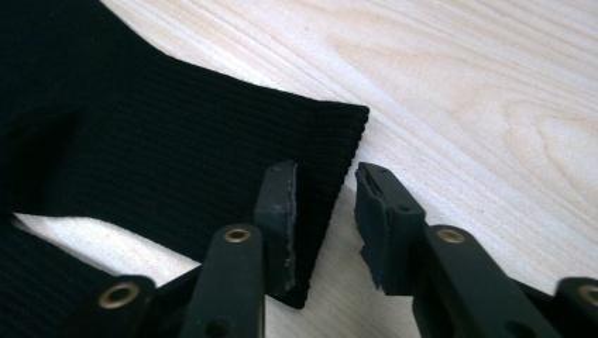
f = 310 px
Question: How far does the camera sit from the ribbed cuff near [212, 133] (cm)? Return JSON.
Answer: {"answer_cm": 11.2}

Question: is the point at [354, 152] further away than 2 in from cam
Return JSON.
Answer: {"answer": true}

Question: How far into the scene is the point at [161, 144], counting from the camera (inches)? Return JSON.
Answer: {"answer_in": 5.0}

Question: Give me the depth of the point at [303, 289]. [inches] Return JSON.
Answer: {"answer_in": 4.0}

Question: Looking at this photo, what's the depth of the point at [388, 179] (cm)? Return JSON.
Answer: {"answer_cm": 8.5}

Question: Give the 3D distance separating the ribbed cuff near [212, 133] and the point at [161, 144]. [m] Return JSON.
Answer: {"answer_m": 0.029}

